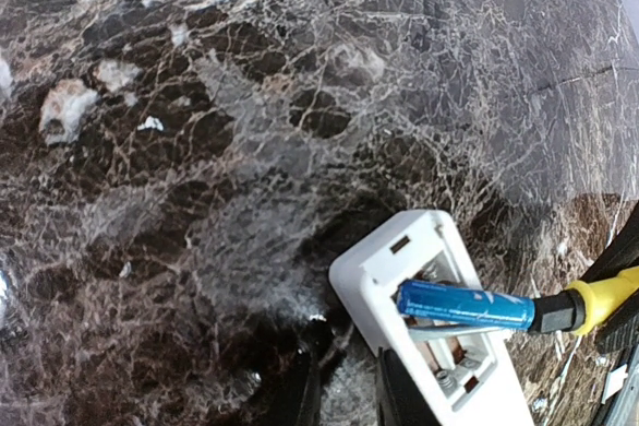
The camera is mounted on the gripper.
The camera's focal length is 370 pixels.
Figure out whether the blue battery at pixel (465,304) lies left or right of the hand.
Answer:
right
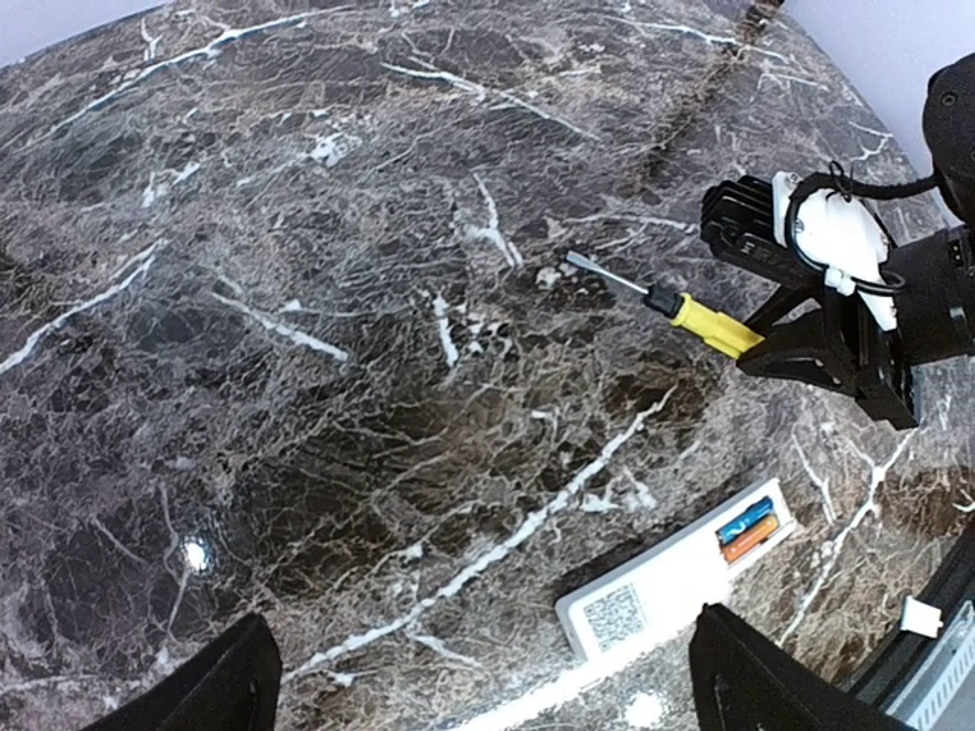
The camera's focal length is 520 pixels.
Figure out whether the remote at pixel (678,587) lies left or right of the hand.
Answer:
right
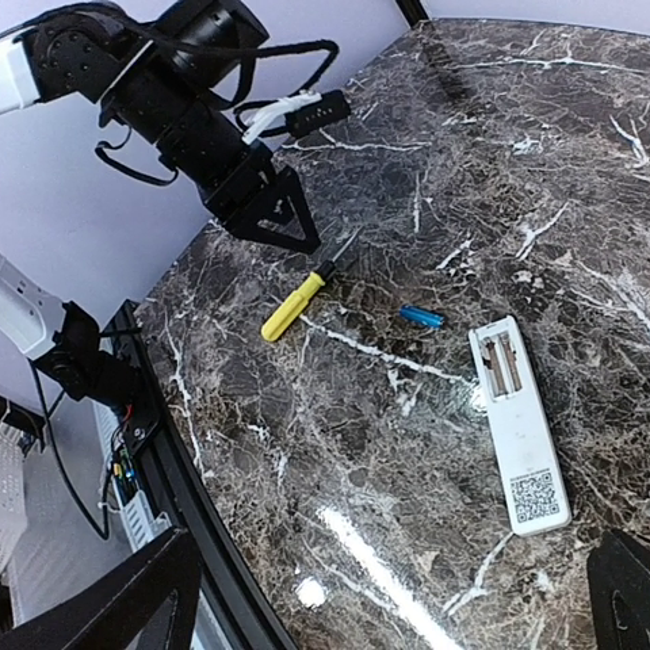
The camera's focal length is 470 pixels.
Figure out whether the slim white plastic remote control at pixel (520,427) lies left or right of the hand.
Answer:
right
